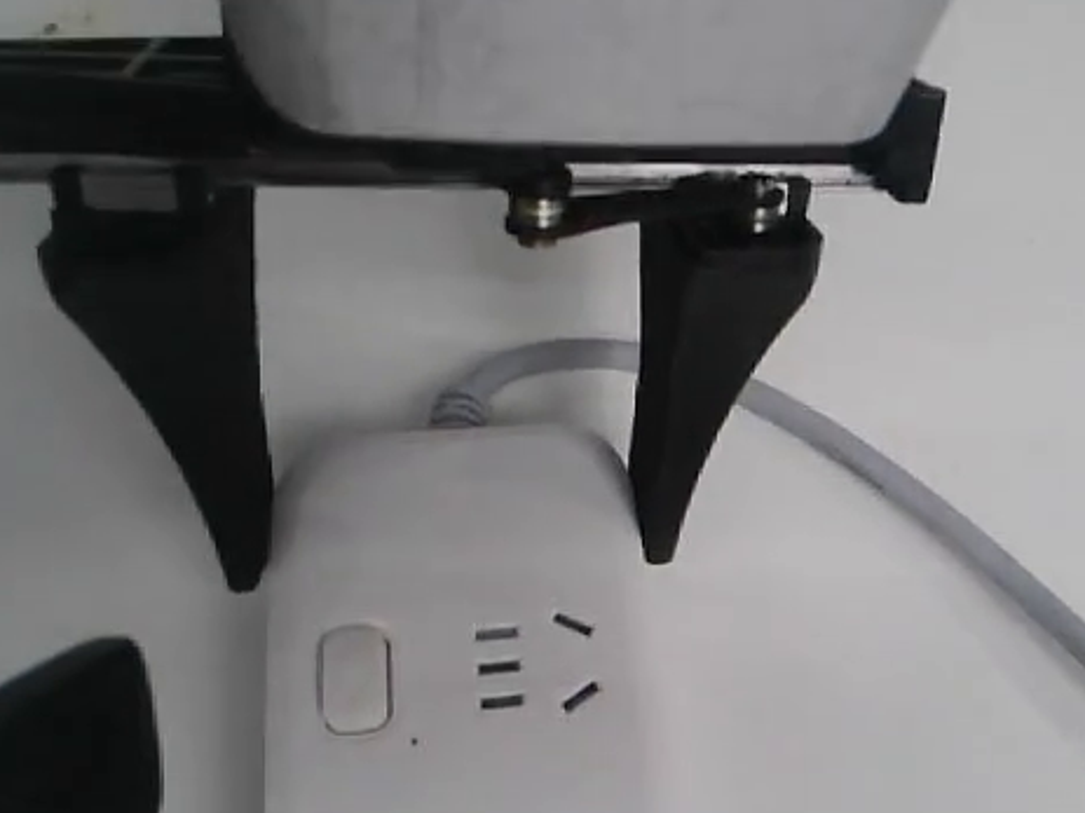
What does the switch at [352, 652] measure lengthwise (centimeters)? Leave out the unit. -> 2.0
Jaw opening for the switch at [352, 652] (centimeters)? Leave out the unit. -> 1.3
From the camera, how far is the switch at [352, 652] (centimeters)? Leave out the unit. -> 21.3
